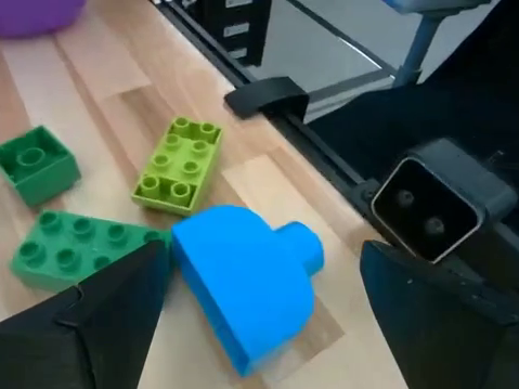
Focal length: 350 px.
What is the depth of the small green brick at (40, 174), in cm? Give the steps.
True size ≈ 3.8 cm
Edges: (20, 137), (53, 196)
Size in pixels = sqrt((53 - 20)^2 + (196 - 137)^2) = 68 px
Distance = focal length * true size / size in pixels = 350 * 3.8 / 68 = 19.6 cm
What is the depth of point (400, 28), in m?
2.153
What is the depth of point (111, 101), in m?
0.248
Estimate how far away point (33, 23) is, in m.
0.275
